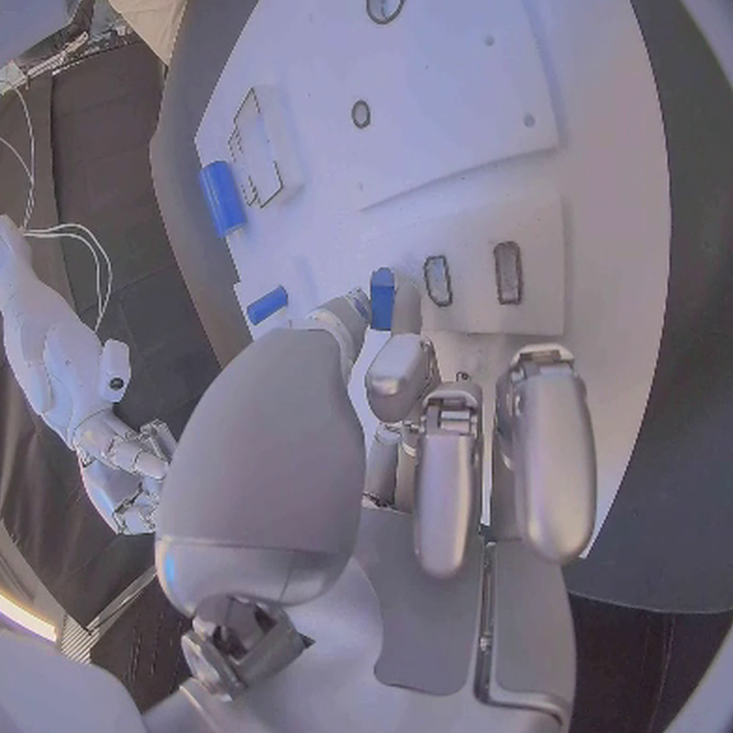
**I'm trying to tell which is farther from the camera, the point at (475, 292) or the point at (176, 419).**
The point at (176, 419).

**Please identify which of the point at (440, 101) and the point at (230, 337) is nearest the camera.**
The point at (440, 101).

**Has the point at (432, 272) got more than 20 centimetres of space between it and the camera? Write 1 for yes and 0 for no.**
0

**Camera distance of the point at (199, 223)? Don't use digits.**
Thirty-three centimetres.

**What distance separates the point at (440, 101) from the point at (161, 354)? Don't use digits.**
One hundred ten centimetres.

